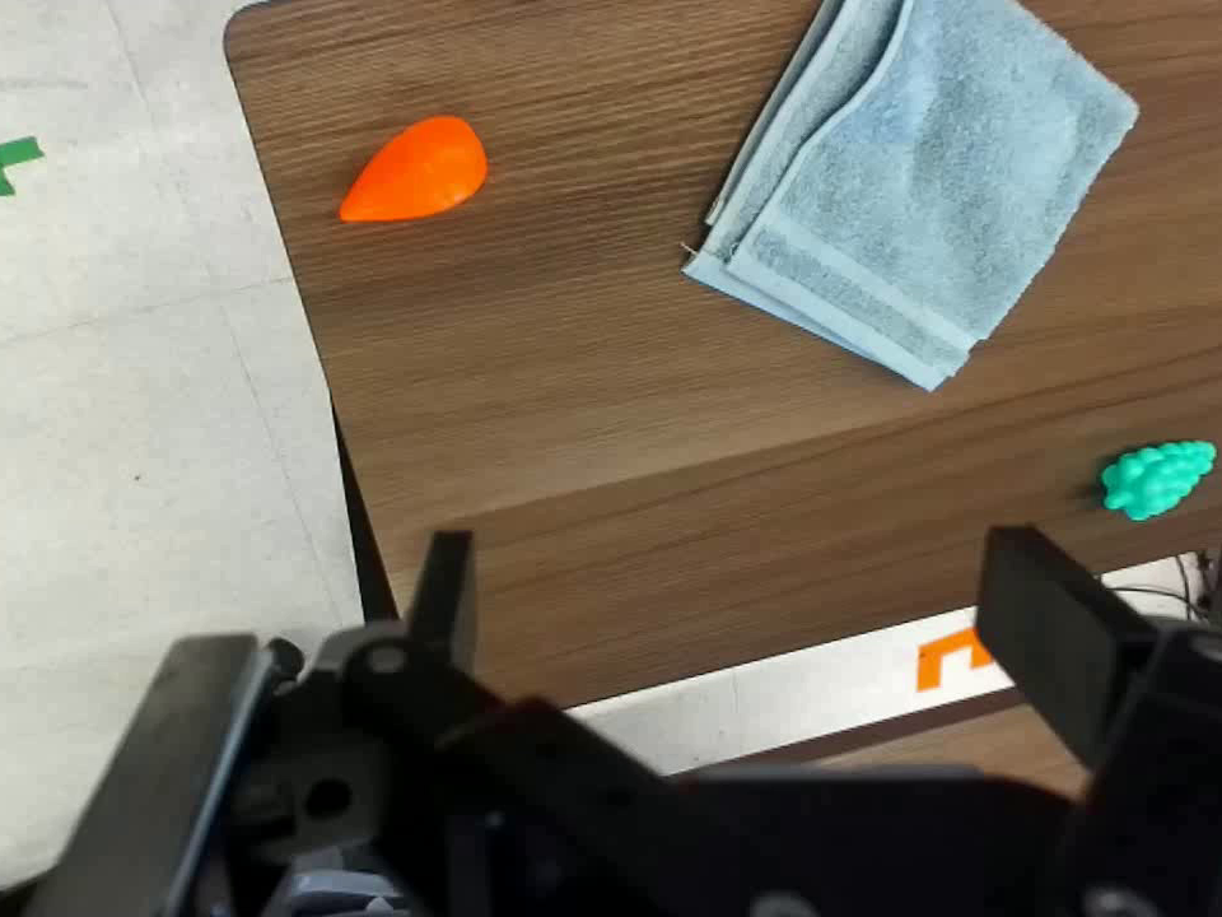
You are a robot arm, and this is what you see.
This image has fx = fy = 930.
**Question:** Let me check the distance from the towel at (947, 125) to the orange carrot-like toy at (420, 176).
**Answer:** Approximately 26.5 cm

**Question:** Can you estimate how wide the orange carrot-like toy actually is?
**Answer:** Approximately 3.7 cm

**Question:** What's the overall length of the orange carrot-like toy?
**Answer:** Approximately 7.1 cm

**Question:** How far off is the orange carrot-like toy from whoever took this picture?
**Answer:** Approximately 43.1 cm

